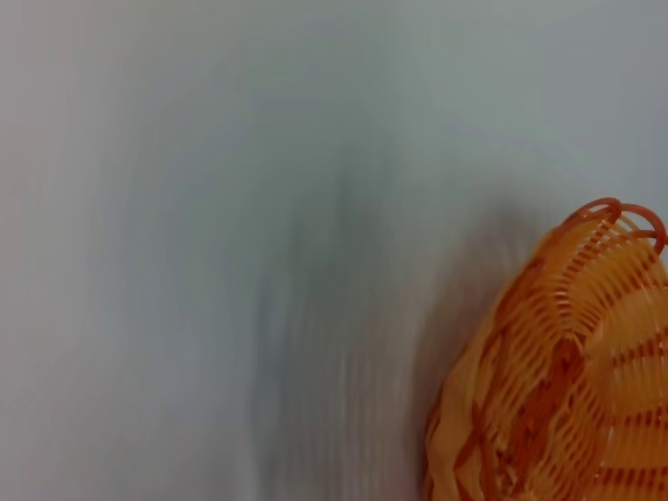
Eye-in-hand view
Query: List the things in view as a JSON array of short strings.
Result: ["orange woven basket", "pale, plain surface"]
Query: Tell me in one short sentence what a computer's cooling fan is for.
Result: It moves air across hot parts to keep them from overheating.
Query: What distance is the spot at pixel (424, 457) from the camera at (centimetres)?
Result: It's 24.8 cm away.
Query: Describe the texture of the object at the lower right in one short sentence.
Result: It has an open woven texture of thin strands with looped edging.
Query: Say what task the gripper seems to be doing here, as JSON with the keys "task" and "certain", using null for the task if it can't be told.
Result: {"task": null, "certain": false}
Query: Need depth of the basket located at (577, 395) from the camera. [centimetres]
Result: 28.7 cm, roughly.
